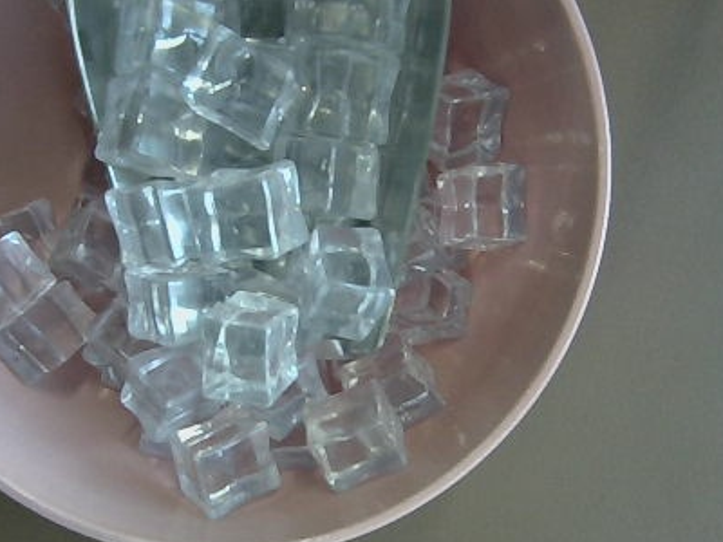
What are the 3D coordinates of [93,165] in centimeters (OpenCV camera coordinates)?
(-9.4, -3.7, 28.9)

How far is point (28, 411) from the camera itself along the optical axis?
245 mm

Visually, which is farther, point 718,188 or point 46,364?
point 718,188

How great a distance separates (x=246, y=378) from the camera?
22.3 centimetres

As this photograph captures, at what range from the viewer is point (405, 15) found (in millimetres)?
221

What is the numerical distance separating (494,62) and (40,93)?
0.147 metres

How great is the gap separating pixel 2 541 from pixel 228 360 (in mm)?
156

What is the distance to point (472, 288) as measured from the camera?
27.4cm

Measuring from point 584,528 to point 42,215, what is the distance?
22.5cm

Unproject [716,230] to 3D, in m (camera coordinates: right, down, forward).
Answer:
(0.130, -0.015, 0.316)

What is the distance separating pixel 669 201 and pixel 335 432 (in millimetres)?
160

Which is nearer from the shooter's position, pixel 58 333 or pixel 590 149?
pixel 590 149

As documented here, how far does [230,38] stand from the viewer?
219 millimetres

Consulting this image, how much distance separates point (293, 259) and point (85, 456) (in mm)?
90

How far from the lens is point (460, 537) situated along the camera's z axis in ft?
1.032

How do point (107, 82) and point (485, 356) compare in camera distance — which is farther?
point (485, 356)

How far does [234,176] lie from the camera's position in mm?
220

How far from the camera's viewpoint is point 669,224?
1.034ft

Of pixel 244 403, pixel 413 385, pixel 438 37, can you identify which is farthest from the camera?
pixel 413 385

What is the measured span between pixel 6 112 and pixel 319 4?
11.2cm

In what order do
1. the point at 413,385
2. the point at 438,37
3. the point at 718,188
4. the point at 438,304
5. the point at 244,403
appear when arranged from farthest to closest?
the point at 718,188, the point at 438,304, the point at 413,385, the point at 244,403, the point at 438,37

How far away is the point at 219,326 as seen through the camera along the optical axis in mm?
224

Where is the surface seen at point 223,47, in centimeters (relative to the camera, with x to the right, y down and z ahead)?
(-3.6, -5.8, 22.0)
